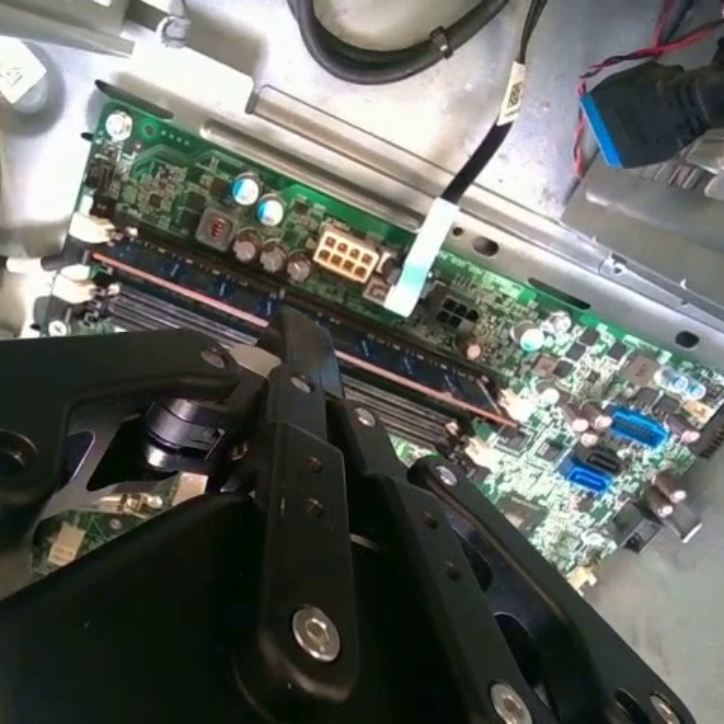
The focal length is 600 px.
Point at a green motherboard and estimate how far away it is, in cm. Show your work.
Position in the image: (593, 418)
Edge pixels: (80, 199), (681, 493)
Apparent span = √((681 - 80)² + (493 - 199)²) = 669 px
Real span ≈ 23.9 cm
Depth = focal length × real span / apparent span = 600 × 23.9 / 669 = 21.4 cm
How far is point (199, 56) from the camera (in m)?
0.178
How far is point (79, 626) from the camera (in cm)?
5.9
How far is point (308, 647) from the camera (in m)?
0.060
